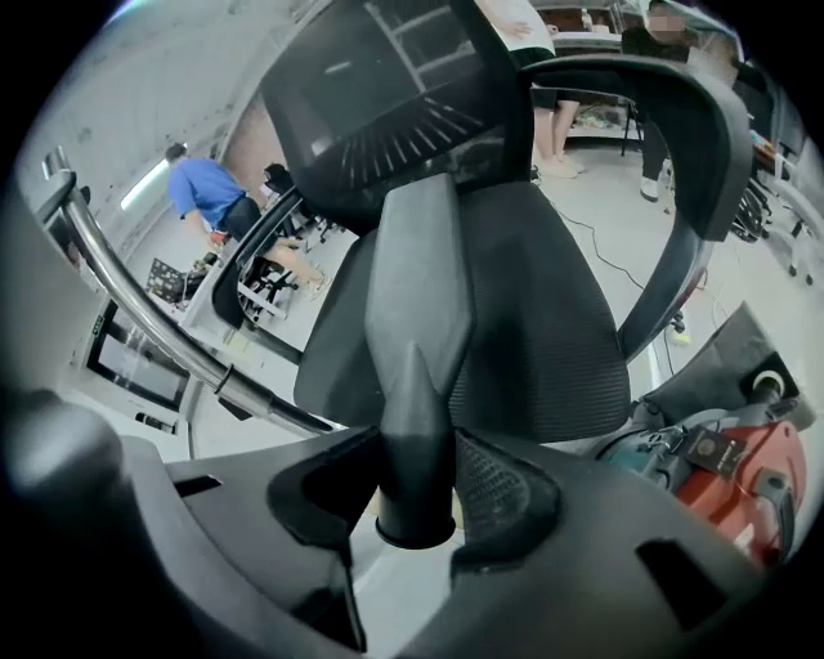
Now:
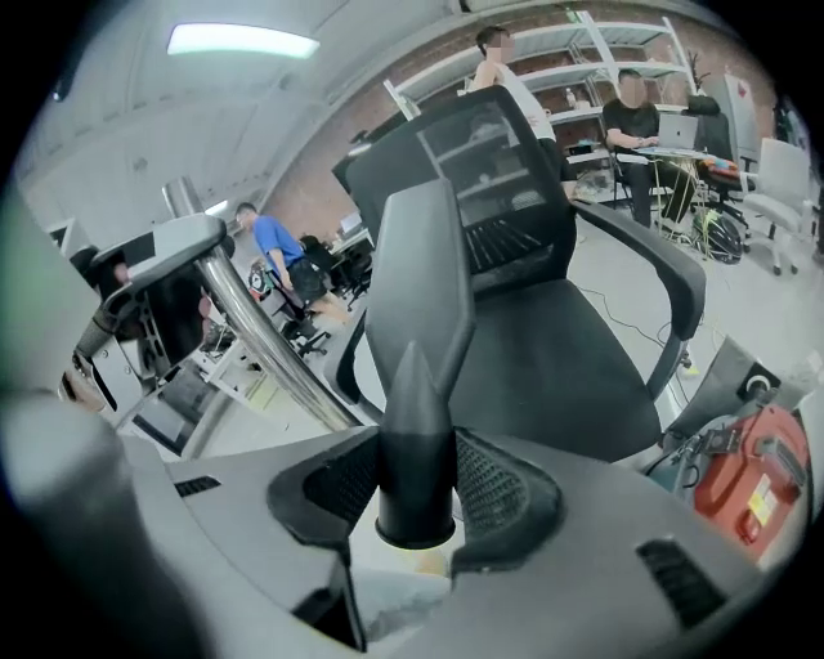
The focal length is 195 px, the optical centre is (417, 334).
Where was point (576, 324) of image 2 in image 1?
[524, 234]
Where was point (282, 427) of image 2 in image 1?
[259, 367]
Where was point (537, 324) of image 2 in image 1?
[470, 233]
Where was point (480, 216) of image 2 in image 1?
[401, 97]
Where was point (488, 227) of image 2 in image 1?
[411, 109]
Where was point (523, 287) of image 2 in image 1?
[469, 191]
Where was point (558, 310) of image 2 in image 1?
[504, 216]
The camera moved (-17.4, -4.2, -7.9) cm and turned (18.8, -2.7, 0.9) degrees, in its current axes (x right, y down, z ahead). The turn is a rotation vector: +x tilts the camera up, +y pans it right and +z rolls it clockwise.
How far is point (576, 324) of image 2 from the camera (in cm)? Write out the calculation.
Same point in image 1: (524, 234)
Lens distortion: too large to triangulate
Estimated depth ≈ 35.4 cm
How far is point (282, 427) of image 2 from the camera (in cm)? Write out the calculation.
Same point in image 1: (259, 367)
Lens distortion: too large to triangulate
Estimated depth ≈ 155.2 cm
